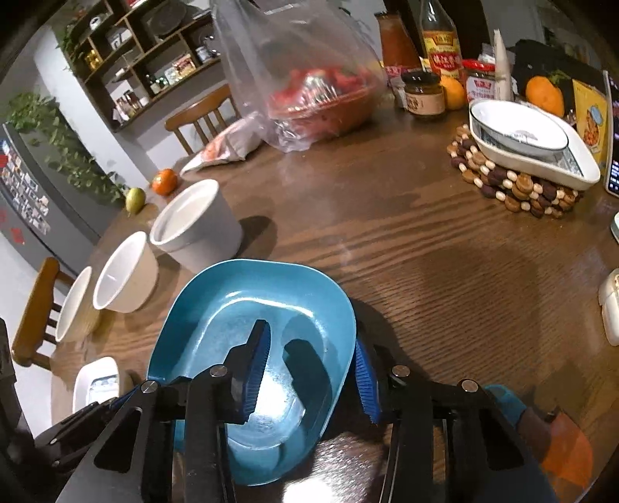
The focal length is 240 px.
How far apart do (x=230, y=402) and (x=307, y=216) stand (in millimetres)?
185

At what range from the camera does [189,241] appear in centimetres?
18.0

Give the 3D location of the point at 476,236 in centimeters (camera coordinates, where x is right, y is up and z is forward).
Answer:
(12.8, 2.1, 14.8)

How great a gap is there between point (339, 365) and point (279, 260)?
0.366ft

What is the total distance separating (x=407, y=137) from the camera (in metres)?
0.257

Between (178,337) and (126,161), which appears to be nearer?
(178,337)

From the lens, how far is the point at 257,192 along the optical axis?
289mm

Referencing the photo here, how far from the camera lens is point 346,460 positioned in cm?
9.7

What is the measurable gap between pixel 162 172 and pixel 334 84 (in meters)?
0.389

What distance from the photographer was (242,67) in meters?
0.227

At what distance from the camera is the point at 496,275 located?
0.412 ft

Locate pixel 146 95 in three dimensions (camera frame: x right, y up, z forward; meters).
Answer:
(-0.863, 0.905, 0.816)

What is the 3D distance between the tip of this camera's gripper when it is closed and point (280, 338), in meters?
0.022

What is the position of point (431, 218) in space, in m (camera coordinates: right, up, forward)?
(0.100, 0.038, 0.174)

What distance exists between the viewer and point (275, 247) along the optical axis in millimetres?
215

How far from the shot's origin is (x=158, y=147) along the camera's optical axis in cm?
118.5

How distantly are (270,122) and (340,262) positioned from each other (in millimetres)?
263

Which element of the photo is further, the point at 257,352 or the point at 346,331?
the point at 346,331

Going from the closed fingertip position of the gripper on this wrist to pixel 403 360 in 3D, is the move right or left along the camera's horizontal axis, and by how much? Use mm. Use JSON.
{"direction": "right", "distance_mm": 54}

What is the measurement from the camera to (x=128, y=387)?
0.512 ft

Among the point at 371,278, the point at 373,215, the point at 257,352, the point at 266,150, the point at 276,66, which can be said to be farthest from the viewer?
the point at 266,150

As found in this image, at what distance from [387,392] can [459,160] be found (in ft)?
0.748

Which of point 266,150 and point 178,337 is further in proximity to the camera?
point 266,150

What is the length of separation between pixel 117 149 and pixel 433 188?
1.592 meters

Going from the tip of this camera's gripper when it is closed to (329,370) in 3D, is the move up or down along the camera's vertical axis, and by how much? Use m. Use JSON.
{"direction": "down", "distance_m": 0.020}

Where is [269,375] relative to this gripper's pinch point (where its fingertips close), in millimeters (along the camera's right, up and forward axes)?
(-24, -30, 1)

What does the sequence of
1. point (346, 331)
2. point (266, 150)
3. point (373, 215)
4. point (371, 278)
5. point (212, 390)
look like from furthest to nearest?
point (266, 150)
point (373, 215)
point (371, 278)
point (346, 331)
point (212, 390)
